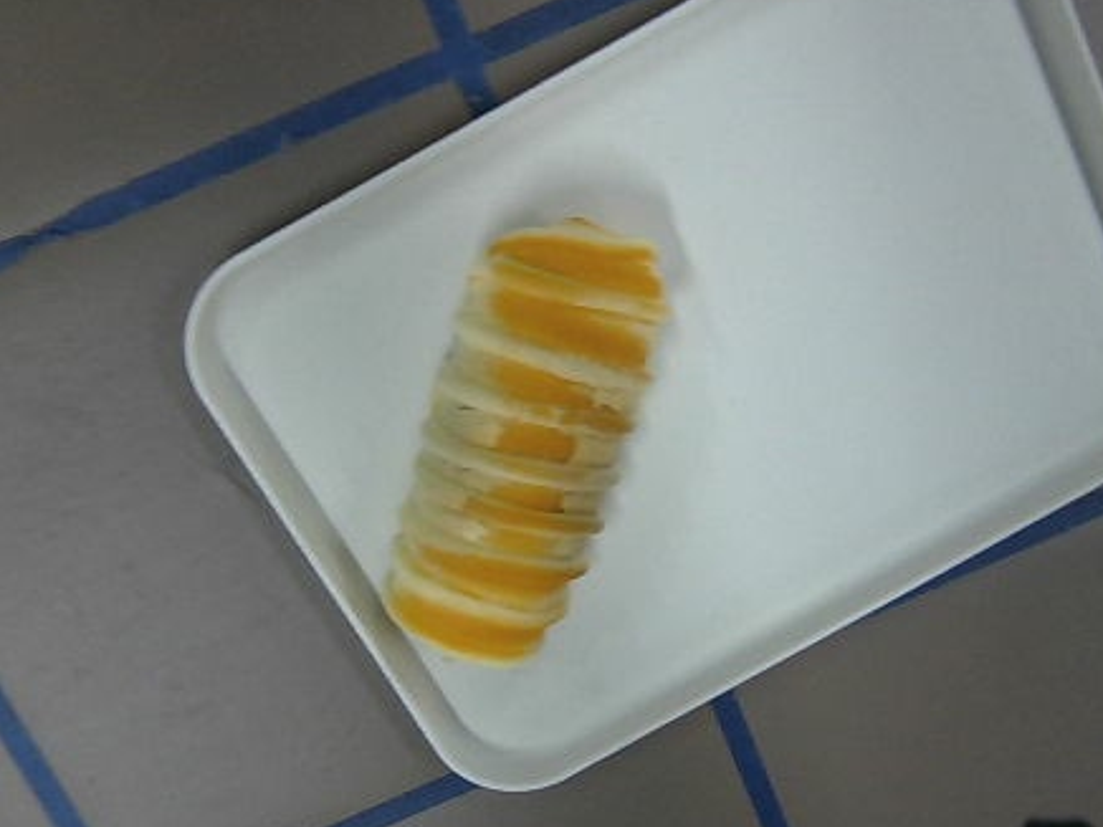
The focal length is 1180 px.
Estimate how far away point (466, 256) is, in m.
0.385
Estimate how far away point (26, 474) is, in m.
0.390
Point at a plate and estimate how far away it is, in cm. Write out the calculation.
Position in the image: (927, 340)
Edge pixels: (570, 69), (872, 607)
Apparent span = √((872 - 570)² + (607 - 69)²) = 617 px
Physical span ≈ 21.9 cm
Depth = focal length · physical span / apparent span = 1180 · 21.9 / 617 = 41.9 cm
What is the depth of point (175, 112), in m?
0.366
